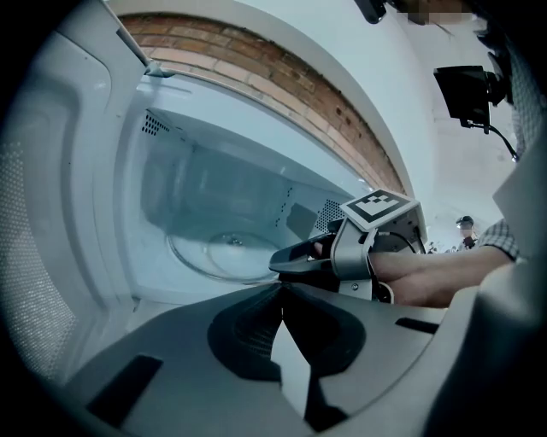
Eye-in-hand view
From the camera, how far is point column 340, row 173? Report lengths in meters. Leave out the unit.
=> 0.14
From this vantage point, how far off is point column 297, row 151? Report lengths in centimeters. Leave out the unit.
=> 11
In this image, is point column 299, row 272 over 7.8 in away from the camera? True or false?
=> False.
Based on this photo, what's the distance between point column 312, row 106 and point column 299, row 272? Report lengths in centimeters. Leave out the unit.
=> 58
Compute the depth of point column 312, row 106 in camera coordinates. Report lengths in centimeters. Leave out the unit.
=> 40
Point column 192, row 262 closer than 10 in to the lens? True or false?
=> True.
